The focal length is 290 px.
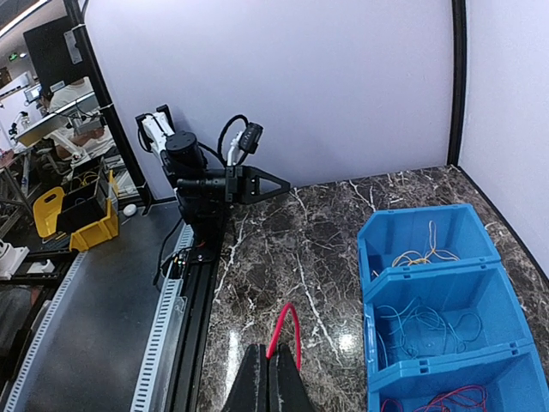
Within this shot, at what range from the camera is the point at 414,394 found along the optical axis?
0.329 metres

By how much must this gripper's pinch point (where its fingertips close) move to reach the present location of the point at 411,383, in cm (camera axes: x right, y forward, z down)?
(18.5, 20.5, 17.4)

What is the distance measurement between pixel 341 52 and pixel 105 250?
86.5 cm

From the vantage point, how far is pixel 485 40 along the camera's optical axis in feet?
1.669

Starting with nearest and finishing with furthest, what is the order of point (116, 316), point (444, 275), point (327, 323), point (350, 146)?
point (444, 275) → point (327, 323) → point (116, 316) → point (350, 146)

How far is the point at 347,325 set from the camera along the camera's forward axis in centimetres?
47.6

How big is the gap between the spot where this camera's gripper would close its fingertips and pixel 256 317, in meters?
0.466

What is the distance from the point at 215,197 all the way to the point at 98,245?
0.542 metres

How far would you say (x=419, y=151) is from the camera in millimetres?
826

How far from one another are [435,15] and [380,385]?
2.761ft

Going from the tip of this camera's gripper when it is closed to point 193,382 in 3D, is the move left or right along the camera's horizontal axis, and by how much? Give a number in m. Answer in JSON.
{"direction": "left", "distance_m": 0.128}

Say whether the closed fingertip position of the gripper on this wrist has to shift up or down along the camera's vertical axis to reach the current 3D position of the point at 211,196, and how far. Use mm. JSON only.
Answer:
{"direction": "up", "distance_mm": 71}

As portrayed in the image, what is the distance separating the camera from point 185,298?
0.596 meters

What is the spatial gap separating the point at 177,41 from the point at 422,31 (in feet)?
2.113

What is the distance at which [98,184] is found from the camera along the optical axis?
2.638ft

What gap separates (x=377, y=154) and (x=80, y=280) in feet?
3.093

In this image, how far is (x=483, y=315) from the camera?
1.294ft

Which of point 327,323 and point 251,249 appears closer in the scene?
point 327,323

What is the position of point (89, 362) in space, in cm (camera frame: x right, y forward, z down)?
(-37.4, 48.4, 32.9)

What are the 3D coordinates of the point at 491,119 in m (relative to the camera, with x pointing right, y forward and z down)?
(0.583, 0.587, -0.225)

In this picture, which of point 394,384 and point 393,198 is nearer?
point 394,384

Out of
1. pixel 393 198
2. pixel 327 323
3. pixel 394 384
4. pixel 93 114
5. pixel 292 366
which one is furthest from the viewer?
pixel 93 114

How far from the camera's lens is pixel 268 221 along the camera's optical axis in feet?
2.473

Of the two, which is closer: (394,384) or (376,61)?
(394,384)

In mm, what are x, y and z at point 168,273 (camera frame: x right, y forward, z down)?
(-234, 665, 159)

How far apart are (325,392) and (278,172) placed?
629mm

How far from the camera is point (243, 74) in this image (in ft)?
2.307
